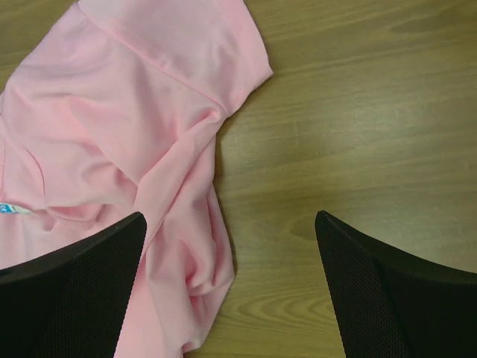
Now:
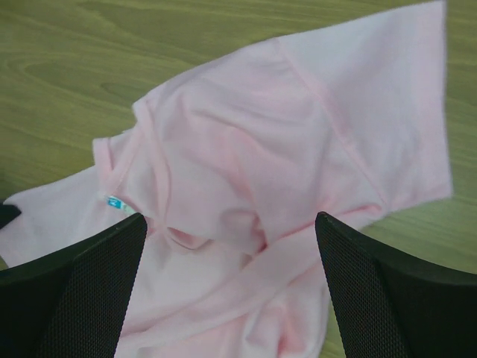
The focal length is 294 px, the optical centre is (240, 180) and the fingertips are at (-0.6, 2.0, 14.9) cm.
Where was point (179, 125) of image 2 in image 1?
[24, 115]
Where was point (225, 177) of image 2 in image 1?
[77, 143]
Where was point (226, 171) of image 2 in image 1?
[77, 137]
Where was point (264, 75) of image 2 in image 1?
[72, 38]
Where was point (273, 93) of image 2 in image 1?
[82, 50]
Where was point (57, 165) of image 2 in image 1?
out of view
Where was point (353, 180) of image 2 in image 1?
[183, 96]
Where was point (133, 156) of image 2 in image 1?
[4, 161]
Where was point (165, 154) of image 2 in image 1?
[25, 145]
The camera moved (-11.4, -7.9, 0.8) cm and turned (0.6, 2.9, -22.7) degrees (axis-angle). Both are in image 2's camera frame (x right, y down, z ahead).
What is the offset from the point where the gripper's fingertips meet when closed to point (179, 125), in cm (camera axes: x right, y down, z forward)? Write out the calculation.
In image 1: (24, 115)
Lens distortion: small
With the camera's turn undone = (24, 115) rotated by (-0.6, -2.9, 22.7) degrees = (45, 32)
Shift in x = 45 - 179 = -134 px
Pixels from centre = 45 - 240 = -195 px
Depth = (focal length · move right - pixels from centre · move ahead) / shift = (294 · (-11.4) - (-195) · 0.8) / (-134) = (-3351.6 - (-156)) / (-134) = -3195.6 / (-134) = 23.8 cm
Right of the camera = (x - centre x) · depth / focal length = (179 - 240) · 23.8 / 294 = -4.9 cm
Down from the camera = (y - centre y) · depth / focal length = (125 - 180) · 23.8 / 294 = -4.5 cm
From the fingertips = (right, down, depth) - fingertips = (-4.9, -4.5, 23.8) - (-0.6, 2.0, 14.9) = (-4.3, -6.5, 8.9) cm
Is that point where the fingertips would close? no
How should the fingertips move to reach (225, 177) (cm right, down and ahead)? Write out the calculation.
In image 1: (77, 143)
Lens distortion: small
With the camera's turn undone = (77, 143) rotated by (-0.6, -2.9, 22.7) degrees = (85, 81)
Shift in x = 85 - 225 = -140 px
Pixels from centre = 85 - 240 = -155 px
Depth = (focal length · move right - pixels from centre · move ahead) / shift = (294 · (-11.4) - (-155) · 0.8) / (-140) = (-3351.6 - (-124)) / (-140) = -3227.6 / (-140) = 23.1 cm
Right of the camera = (x - centre x) · depth / focal length = (225 - 240) · 23.1 / 294 = -1.2 cm
Down from the camera = (y - centre y) · depth / focal length = (177 - 180) · 23.1 / 294 = -0.2 cm
From the fingertips = (right, down, depth) - fingertips = (-1.2, -0.2, 23.1) - (-0.6, 2.0, 14.9) = (-0.6, -2.2, 8.2) cm
Is that point where the fingertips would close? no
